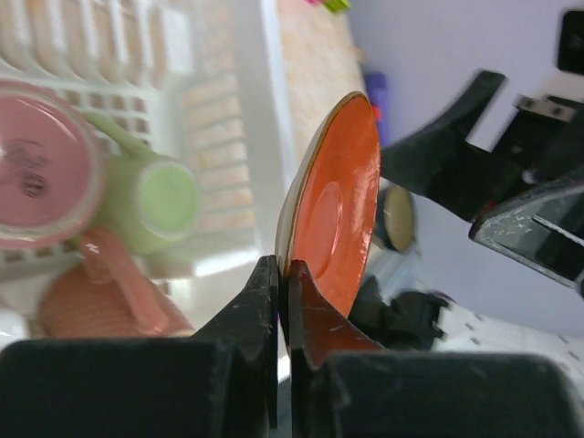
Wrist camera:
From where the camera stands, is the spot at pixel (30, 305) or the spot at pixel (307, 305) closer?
the spot at pixel (307, 305)

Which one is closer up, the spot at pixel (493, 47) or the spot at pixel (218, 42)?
the spot at pixel (218, 42)

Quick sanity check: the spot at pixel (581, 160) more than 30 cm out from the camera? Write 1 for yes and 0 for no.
0

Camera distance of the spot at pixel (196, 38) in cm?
35.8 cm

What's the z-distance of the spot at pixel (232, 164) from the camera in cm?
35.3 cm

